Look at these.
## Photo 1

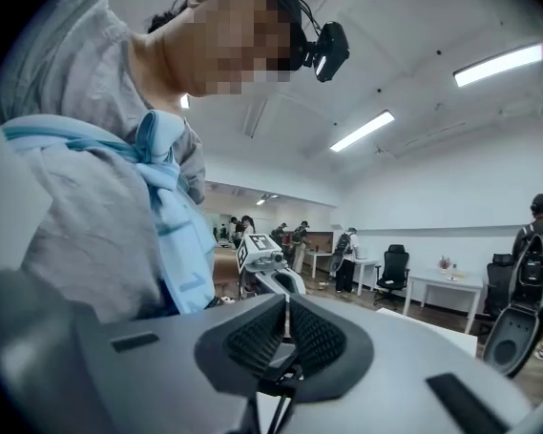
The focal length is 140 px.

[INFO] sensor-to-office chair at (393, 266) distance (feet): 7.1
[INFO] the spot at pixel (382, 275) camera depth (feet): 7.9
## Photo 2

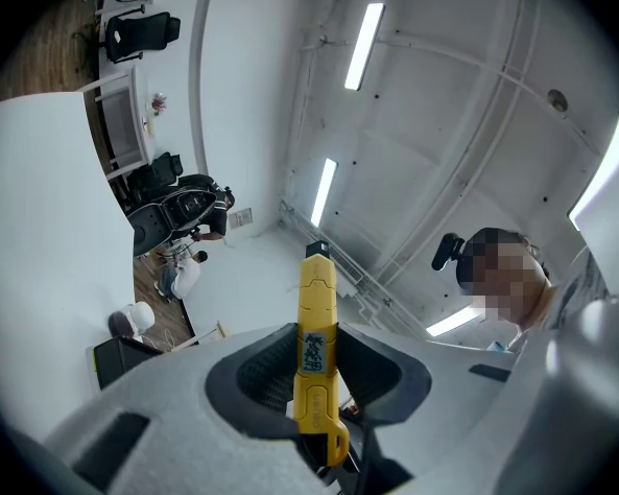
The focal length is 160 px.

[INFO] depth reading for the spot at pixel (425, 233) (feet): 6.4
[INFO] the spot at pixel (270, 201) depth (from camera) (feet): 11.9
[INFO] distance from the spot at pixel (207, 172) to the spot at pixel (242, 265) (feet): 6.6
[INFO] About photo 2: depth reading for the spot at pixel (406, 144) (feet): 5.3
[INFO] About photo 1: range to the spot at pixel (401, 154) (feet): 7.1
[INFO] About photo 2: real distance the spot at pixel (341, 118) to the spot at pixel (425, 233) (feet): 7.2
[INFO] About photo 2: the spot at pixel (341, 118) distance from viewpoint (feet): 6.7
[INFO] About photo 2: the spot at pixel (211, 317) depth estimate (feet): 8.2
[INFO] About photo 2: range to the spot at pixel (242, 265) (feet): 11.0
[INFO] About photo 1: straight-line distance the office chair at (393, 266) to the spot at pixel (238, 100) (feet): 13.8
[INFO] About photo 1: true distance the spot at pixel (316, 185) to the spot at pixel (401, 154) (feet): 6.8
